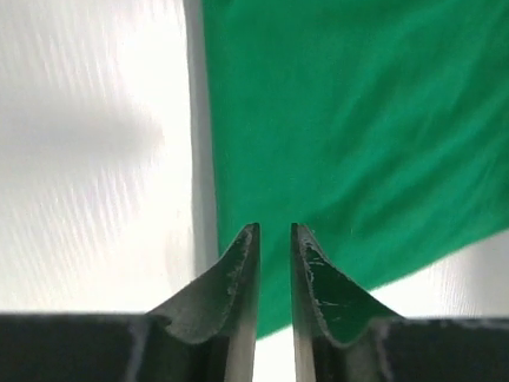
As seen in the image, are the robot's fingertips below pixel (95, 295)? No.
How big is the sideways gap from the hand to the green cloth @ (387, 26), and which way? 0.051 m right.
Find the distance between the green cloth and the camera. 0.203 m.
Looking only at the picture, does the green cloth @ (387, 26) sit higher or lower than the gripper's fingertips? Higher.
